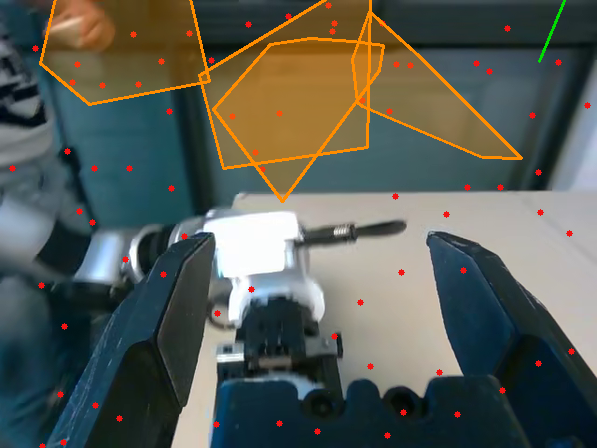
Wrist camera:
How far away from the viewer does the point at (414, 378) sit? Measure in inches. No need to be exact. 15 inches
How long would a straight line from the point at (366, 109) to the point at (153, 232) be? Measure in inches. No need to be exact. 39 inches
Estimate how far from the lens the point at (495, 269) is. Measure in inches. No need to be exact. 4 inches
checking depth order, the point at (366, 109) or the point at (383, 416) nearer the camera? The point at (383, 416)
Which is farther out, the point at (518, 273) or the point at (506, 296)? The point at (518, 273)
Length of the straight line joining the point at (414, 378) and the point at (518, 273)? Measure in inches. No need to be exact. 10 inches
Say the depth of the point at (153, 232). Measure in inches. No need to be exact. 14 inches
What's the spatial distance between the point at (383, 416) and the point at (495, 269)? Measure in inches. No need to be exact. 2 inches
